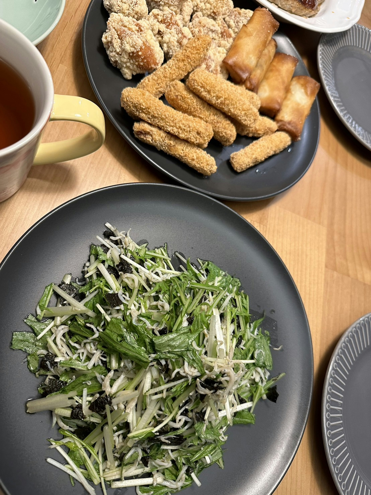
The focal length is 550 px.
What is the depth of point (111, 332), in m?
0.360
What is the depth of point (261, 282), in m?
0.436
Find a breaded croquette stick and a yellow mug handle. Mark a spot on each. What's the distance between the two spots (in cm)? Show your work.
Breaded croquette stick: at (165, 116), depth ≈ 44.2 cm
Yellow mug handle: at (74, 143), depth ≈ 34.9 cm
Gap in the image plane ≈ 6.7 cm
Depth gap = 44.2 - 34.9 = 9.3 cm
Distance = √(gap in the image plane² + depth gap²) = √(6.7² + 9.3²) = 11.5 cm
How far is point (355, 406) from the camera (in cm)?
44.3
